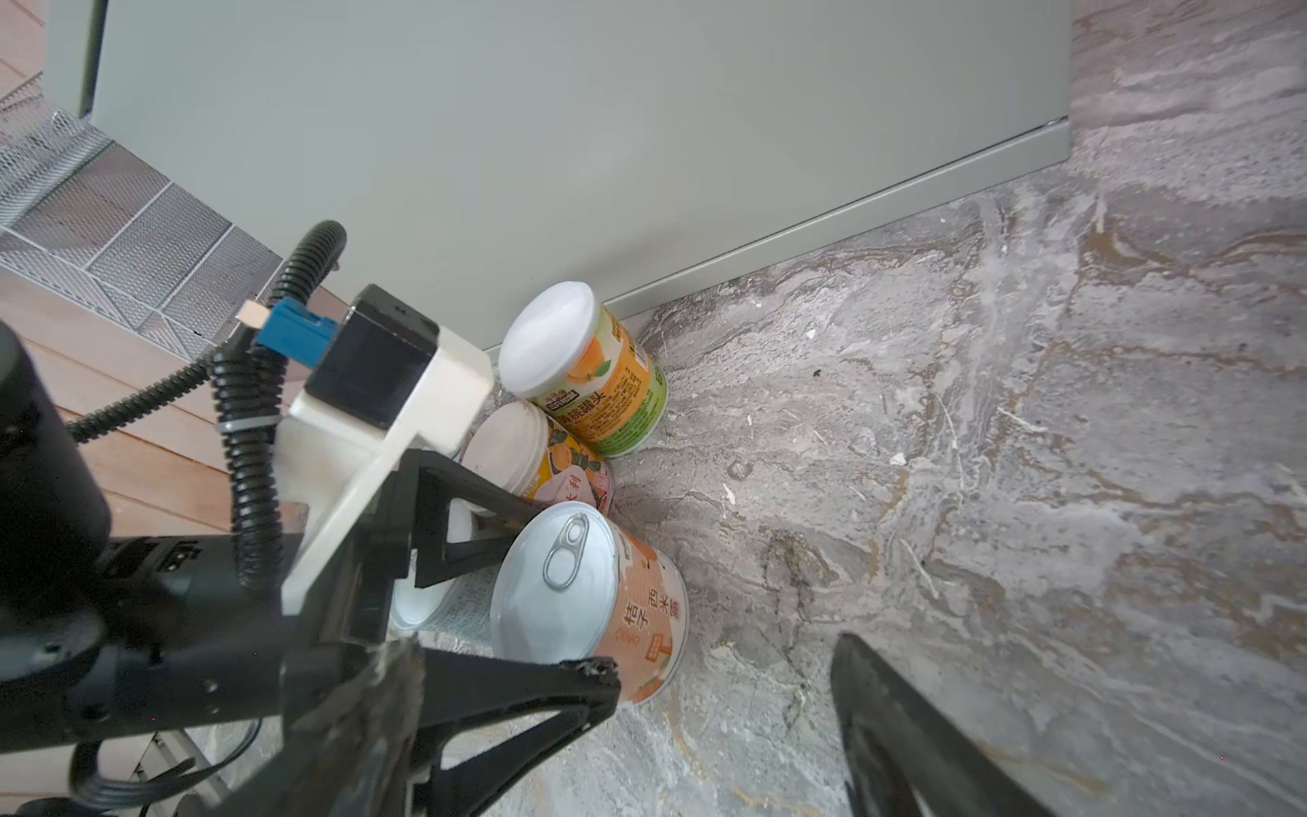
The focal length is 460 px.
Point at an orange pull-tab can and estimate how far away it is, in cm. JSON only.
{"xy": [587, 587], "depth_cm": 18.9}
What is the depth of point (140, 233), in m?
0.528
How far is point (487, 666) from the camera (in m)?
0.137
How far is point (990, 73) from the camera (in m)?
0.199
